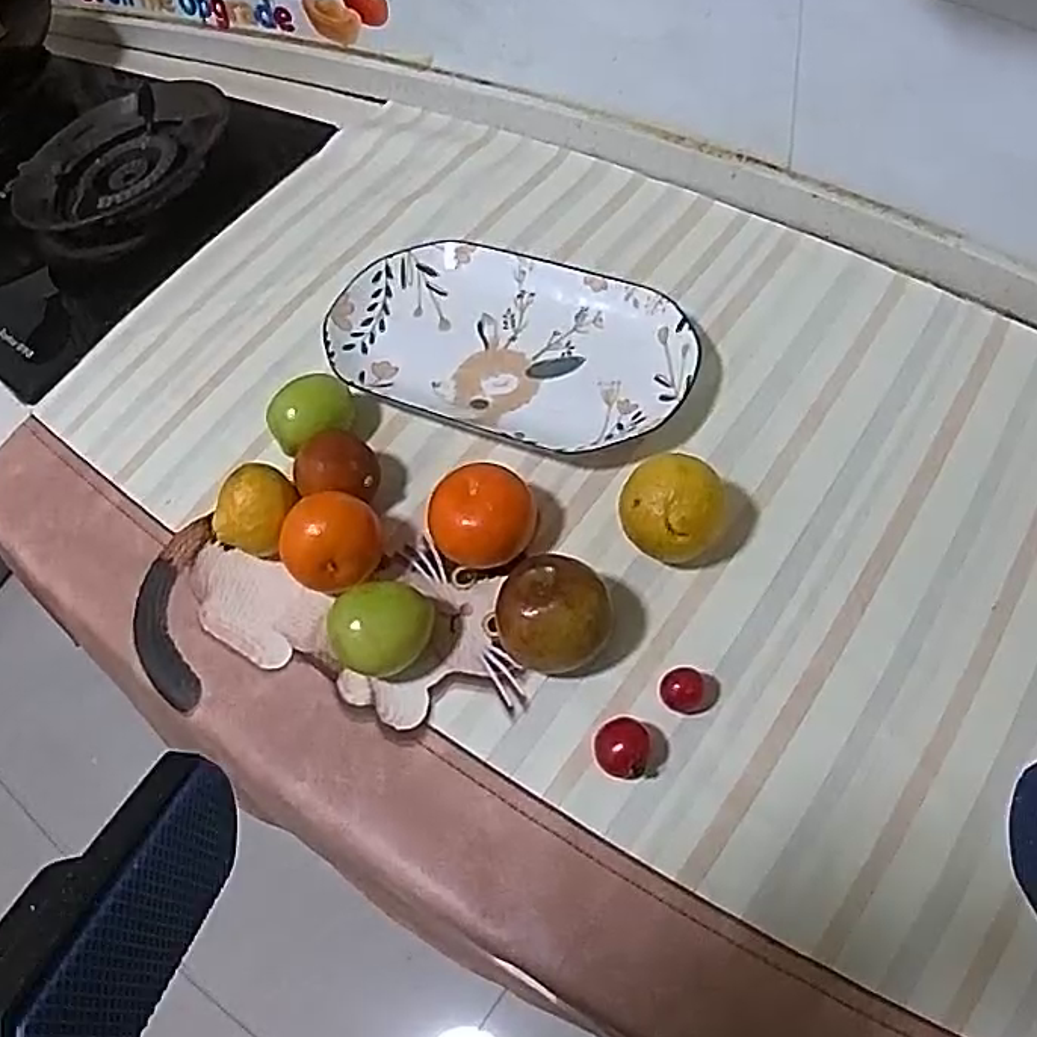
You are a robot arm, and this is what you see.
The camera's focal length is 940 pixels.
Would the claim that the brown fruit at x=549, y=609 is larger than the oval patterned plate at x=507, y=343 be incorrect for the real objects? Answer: yes
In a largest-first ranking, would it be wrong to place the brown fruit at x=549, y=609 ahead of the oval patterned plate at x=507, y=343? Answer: yes
